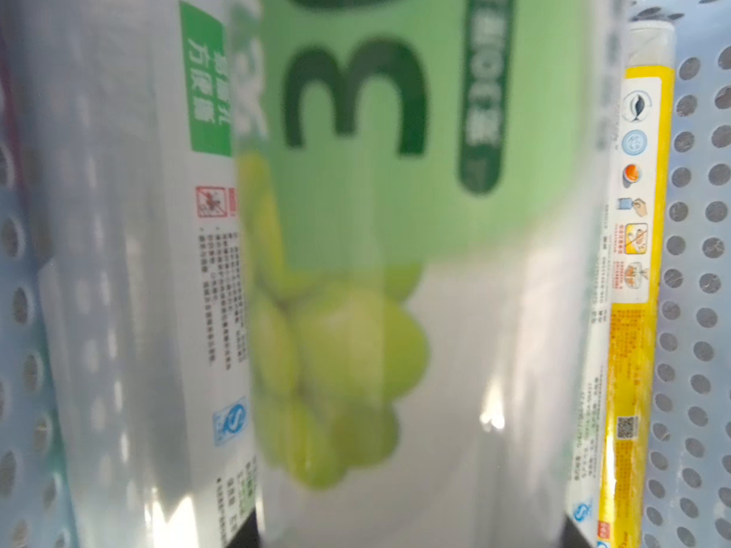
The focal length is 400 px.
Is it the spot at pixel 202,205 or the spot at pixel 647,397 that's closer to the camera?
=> the spot at pixel 202,205
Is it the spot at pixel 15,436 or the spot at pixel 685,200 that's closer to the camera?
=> the spot at pixel 15,436
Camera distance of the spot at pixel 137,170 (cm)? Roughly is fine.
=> 10 centimeters
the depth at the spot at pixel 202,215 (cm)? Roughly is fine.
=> 10 centimeters
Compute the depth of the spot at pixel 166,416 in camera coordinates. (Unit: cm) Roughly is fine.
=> 11 centimeters
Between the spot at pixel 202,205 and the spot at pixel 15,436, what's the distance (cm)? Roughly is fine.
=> 6 centimeters
